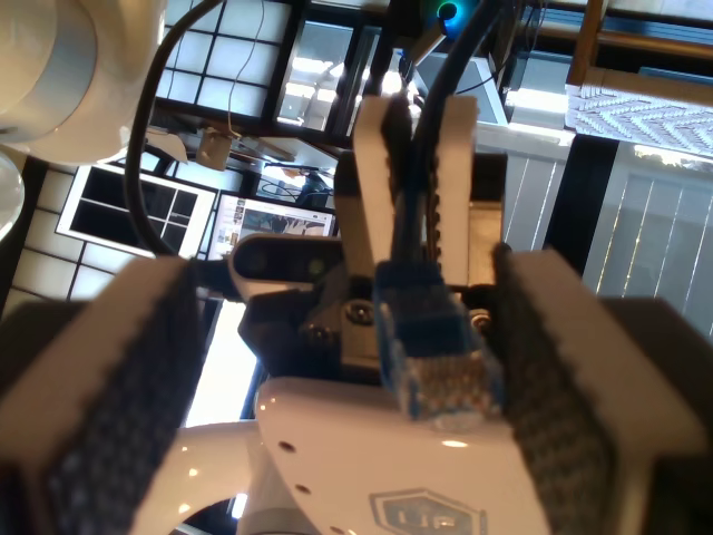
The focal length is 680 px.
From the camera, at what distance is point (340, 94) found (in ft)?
8.137

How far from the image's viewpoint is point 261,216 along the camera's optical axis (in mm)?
2217

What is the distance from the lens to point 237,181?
7.868 ft

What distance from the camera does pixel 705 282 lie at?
2578 millimetres

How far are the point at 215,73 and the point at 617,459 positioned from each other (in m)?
2.644

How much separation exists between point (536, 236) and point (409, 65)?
4.581 ft

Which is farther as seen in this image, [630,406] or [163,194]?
[163,194]

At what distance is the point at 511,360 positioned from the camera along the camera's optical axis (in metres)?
0.107

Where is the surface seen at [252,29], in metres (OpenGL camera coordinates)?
(-0.376, 0.896, -2.528)

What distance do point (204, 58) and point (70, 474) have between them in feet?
8.806

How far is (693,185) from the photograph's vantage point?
2.638 meters

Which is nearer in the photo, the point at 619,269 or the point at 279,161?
the point at 279,161

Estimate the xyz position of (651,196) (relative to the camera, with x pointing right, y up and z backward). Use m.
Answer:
(1.161, 0.293, -2.669)

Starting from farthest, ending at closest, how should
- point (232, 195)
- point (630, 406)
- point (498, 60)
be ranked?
point (232, 195) > point (498, 60) > point (630, 406)

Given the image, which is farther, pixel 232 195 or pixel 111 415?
pixel 232 195

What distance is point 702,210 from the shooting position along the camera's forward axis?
8.584 feet

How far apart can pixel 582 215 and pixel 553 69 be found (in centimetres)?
85.3

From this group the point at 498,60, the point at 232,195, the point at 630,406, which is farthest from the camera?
the point at 232,195

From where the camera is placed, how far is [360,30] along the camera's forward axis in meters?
2.500

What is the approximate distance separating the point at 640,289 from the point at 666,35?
3.113 ft

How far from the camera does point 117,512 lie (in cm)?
8.6

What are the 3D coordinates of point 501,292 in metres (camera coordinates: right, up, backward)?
(0.025, -0.004, -0.114)

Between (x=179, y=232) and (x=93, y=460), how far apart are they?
7.559 feet
